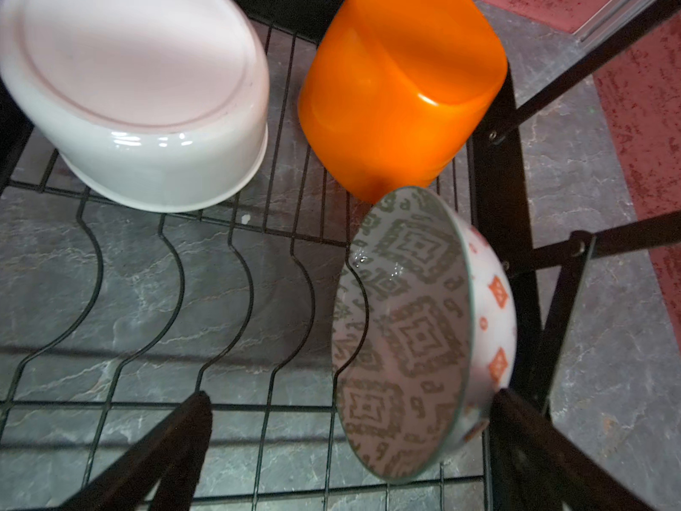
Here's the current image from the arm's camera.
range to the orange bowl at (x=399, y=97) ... 13.5 cm
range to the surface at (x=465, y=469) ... 20.1 cm
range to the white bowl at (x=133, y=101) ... 11.4 cm
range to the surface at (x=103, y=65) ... 11.3 cm
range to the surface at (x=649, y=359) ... 28.7 cm
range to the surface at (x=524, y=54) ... 34.5 cm
